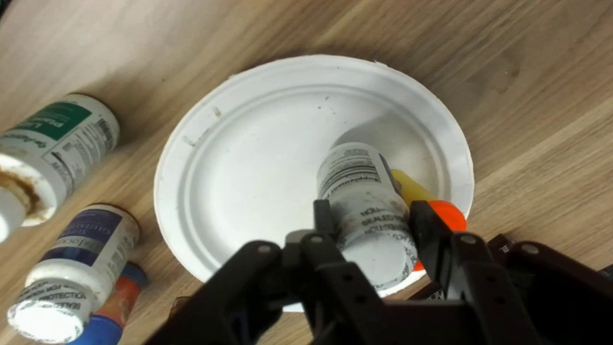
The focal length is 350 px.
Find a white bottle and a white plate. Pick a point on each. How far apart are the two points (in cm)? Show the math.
White bottle: at (54, 146), depth ≈ 17.1 cm
White plate: at (307, 103), depth ≈ 21.6 cm
Offset across the image ≈ 12.7 cm
Depth offset = 21.6 - 17.1 = 4.5 cm
Total distance = sqrt(offset across the image^2 + depth offset^2) = sqrt(12.7^2 + 4.5^2) = 13.5 cm
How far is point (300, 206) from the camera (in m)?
0.264
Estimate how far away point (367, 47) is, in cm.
20.6
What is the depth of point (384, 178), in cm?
17.5
